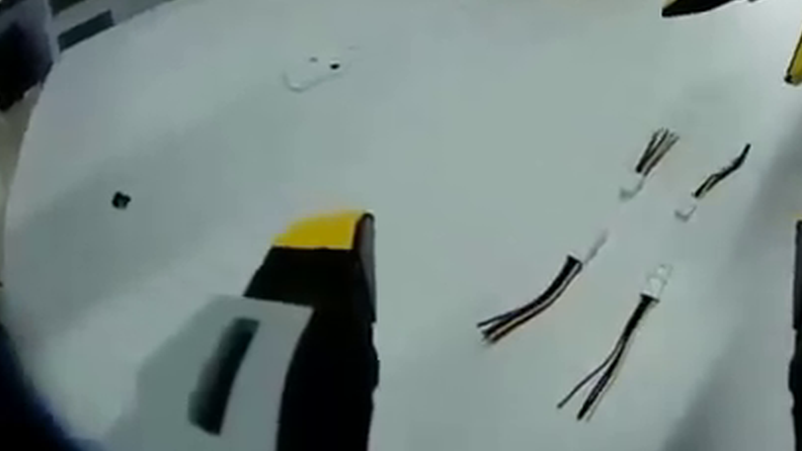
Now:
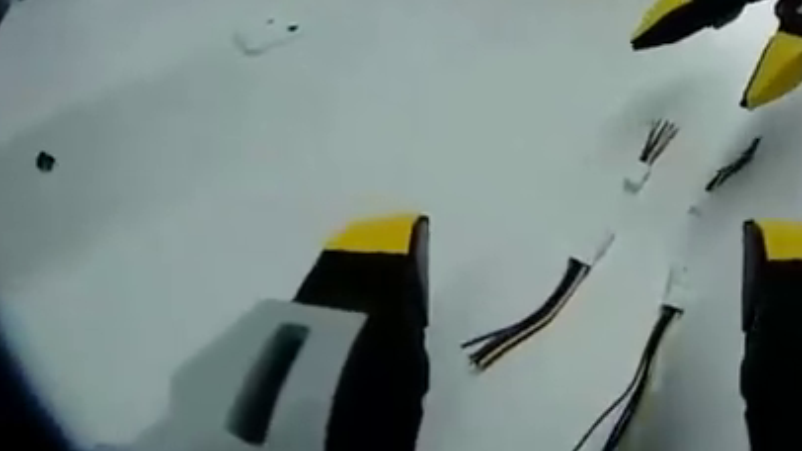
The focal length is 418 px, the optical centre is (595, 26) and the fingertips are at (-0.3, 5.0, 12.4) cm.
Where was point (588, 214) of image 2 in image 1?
[588, 216]
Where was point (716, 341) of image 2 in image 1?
[687, 327]
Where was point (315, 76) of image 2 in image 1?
[357, 107]
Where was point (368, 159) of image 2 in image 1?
[407, 179]
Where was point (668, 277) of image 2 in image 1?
[649, 272]
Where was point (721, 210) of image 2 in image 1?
[707, 214]
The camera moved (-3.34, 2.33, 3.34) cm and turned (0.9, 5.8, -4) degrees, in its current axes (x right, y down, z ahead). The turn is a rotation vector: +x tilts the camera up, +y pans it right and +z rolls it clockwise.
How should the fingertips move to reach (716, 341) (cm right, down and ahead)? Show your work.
Match in image 1: (687, 327)
Lens distortion: too large to triangulate
Depth ≈ 13.5 cm
Right of the camera ≈ 5.1 cm
Down from the camera ≈ 13.4 cm
From the fingertips = (right, down, depth) − fingertips = (5.1, 13.4, 13.5) − (-0.3, 5.0, 12.4) = (5.4, 8.4, 1.1) cm
If I closed now, would that point be between the fingertips? no
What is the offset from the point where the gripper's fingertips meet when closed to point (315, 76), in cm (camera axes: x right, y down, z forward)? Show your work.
Match in image 1: (357, 107)
Lens distortion: too large to triangulate
Depth ≈ 26.2 cm
Right of the camera ≈ -21.2 cm
Down from the camera ≈ 3.7 cm
From the fingertips = (right, down, depth) − fingertips = (-21.2, 3.7, 26.2) − (-0.3, 5.0, 12.4) = (-20.9, -1.3, 13.8) cm
If I closed now, would that point be between the fingertips? no
